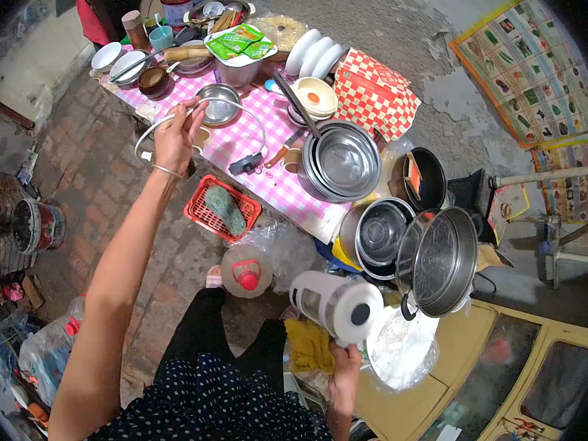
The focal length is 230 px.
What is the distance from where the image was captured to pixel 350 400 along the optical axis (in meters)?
0.298

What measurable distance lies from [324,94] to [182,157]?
0.476 metres

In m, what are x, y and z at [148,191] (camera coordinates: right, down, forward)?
(-0.211, -0.044, 0.279)

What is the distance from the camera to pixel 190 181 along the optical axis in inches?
44.08

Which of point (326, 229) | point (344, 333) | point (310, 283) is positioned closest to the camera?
point (344, 333)

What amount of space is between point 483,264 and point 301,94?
3.133 feet

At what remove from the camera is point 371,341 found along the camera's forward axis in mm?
621

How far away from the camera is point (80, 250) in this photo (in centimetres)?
89.0

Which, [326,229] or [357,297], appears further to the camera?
[326,229]

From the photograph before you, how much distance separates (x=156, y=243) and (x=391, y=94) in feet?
4.215

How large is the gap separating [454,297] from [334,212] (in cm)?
57.5

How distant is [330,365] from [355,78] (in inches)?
27.71

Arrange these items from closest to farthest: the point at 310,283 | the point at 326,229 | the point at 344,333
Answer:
the point at 344,333
the point at 310,283
the point at 326,229

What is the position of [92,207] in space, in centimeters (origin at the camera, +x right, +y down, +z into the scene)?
(-118.0, -9.7, 92.9)

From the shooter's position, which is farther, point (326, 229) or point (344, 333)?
point (326, 229)

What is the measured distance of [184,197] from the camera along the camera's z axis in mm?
1126

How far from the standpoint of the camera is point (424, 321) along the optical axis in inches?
29.50

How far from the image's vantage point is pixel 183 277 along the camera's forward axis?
111.2 cm

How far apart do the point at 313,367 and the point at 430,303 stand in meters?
0.539

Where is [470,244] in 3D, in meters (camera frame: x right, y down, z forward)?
(0.634, 0.075, 0.624)

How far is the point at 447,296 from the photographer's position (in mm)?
658

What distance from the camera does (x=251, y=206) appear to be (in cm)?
111.2
